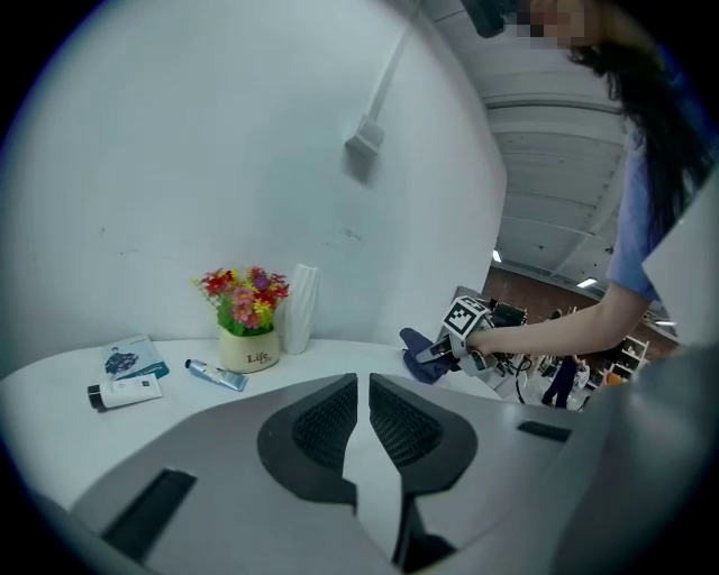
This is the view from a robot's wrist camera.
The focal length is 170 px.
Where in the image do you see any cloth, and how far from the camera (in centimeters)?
(x=421, y=366), 40 cm

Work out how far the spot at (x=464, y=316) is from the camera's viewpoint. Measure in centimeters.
~31 cm

